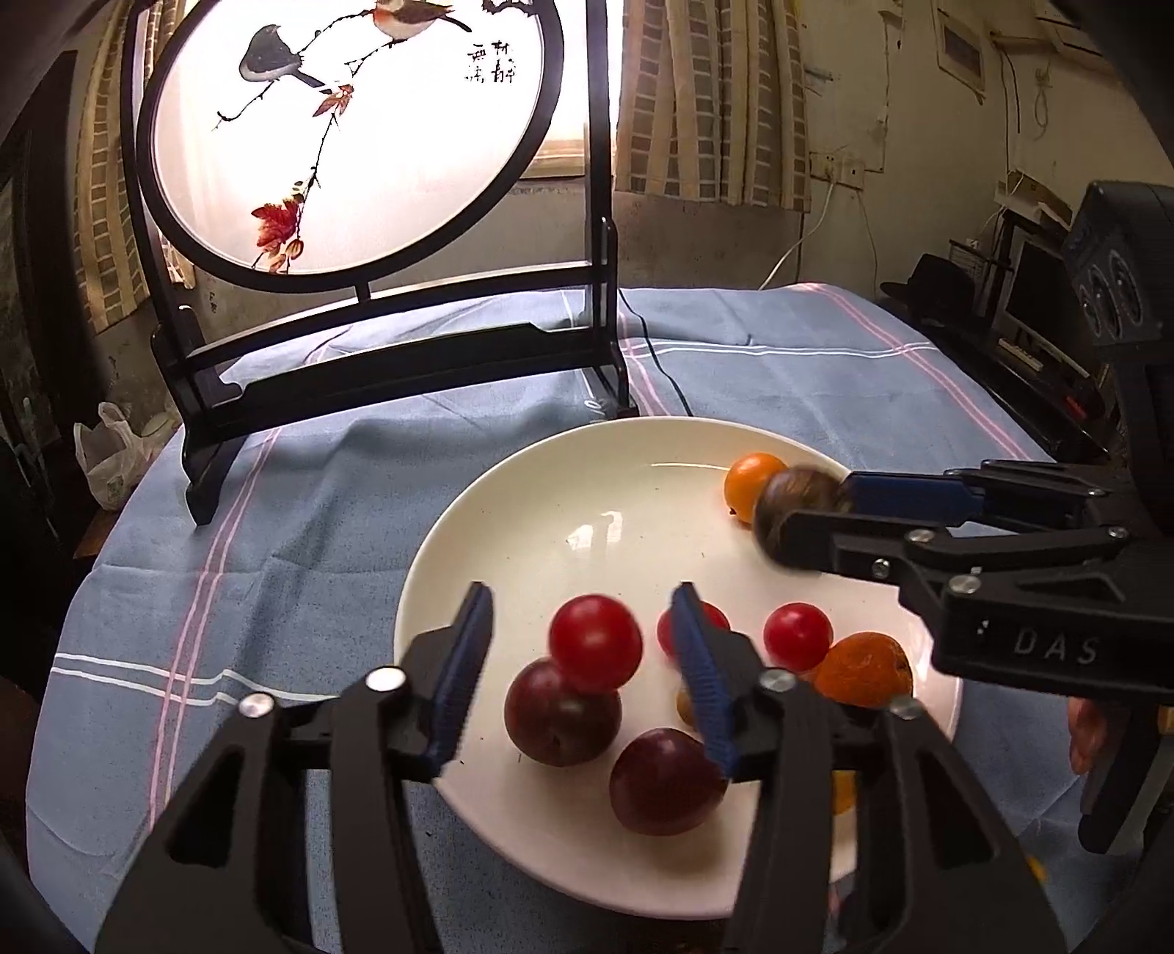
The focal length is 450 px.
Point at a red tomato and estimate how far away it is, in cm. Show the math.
Position in the image: (595, 643)
Endpoints: (561, 669), (633, 614)
Span in the image = √((633 − 561)² + (669 − 614)²) = 91 px
Actual span ≈ 2.6 cm
Depth = focal length × actual span / span in the image = 450 × 2.6 / 91 = 12.9 cm
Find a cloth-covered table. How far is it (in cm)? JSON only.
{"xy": [243, 558], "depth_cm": 22.8}
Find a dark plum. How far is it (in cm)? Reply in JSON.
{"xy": [562, 716], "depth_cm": 13.3}
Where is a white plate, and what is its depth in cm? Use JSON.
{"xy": [558, 529], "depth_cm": 23.9}
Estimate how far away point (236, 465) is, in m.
0.31
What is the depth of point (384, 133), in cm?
20.2
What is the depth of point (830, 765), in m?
0.05
